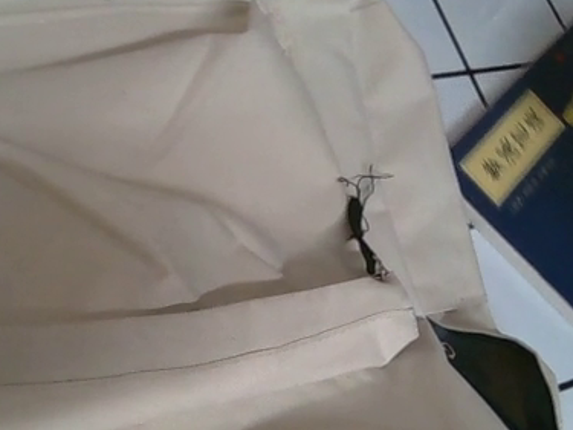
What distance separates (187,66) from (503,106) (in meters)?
0.216

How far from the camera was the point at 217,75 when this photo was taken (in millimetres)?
287

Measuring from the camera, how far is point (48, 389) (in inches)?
7.69

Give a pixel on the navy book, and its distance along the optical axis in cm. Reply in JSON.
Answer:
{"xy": [553, 190], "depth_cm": 39.2}

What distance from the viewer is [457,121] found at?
0.397m

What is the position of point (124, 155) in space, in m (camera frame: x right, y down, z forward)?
(-0.072, -0.027, 0.267)

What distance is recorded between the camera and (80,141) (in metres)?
0.261

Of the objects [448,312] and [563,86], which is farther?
[563,86]

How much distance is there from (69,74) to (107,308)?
111mm

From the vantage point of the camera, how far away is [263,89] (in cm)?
28.9

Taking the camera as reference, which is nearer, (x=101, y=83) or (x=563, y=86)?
(x=101, y=83)

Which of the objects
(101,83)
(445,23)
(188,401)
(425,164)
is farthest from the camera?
(445,23)

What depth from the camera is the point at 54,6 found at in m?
0.274

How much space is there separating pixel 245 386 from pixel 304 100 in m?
0.145

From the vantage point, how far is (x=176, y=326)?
222 mm

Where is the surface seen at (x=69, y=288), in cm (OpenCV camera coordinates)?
(-8.6, 2.9, 23.0)

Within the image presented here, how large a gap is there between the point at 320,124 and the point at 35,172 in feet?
0.457

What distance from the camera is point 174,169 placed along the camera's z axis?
0.274 metres
